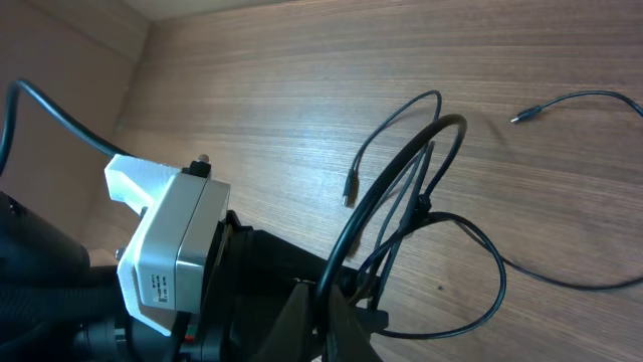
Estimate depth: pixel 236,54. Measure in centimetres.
62 cm

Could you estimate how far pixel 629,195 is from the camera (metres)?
0.29 m

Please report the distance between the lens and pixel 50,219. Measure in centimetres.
71 cm

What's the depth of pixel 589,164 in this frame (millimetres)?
308 mm

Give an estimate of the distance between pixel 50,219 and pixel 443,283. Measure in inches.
32 in

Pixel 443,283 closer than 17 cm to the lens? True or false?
false

